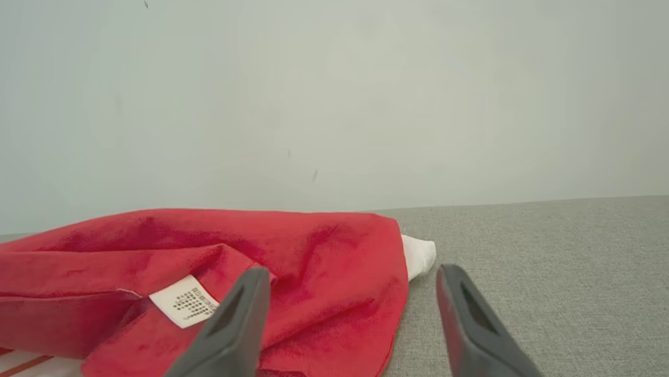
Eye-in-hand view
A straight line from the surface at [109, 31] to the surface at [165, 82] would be 94 mm long.
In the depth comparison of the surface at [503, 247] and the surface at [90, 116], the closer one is the surface at [503, 247].
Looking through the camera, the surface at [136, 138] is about 672 mm away.
